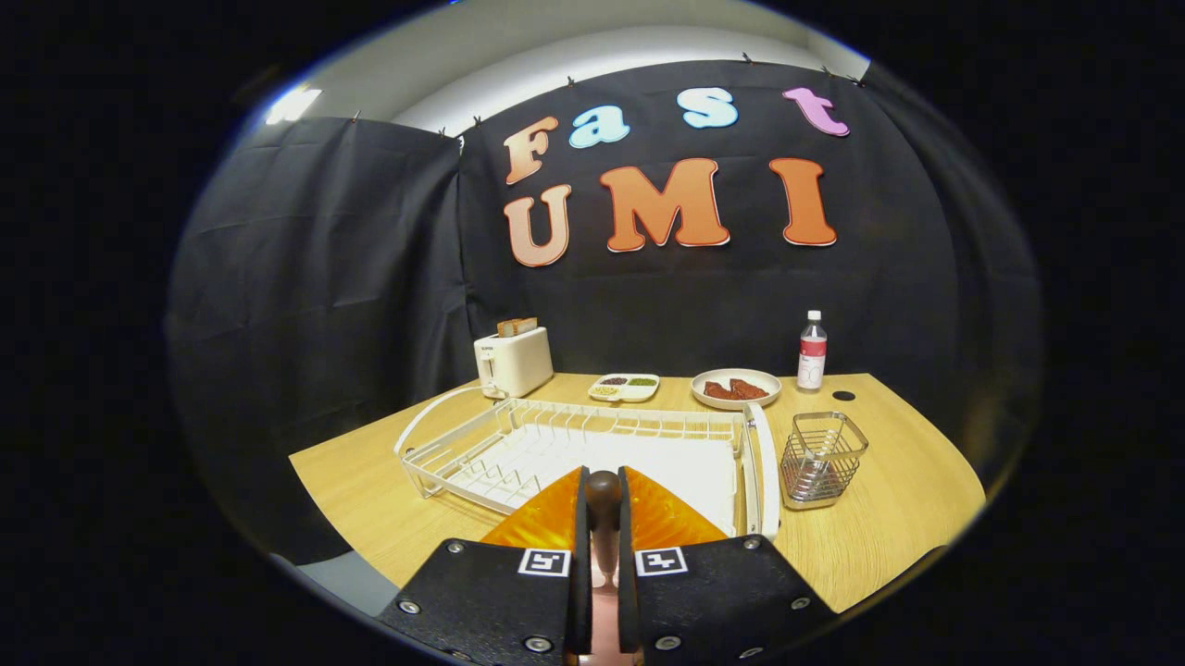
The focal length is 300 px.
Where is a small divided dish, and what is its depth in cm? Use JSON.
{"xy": [623, 387], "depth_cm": 67.8}
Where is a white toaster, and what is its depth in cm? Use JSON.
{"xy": [512, 357], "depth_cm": 63.6}
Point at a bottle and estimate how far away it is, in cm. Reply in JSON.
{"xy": [812, 343], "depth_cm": 49.1}
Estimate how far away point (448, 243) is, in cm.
99.6
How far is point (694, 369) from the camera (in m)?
0.779
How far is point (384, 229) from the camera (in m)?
0.778
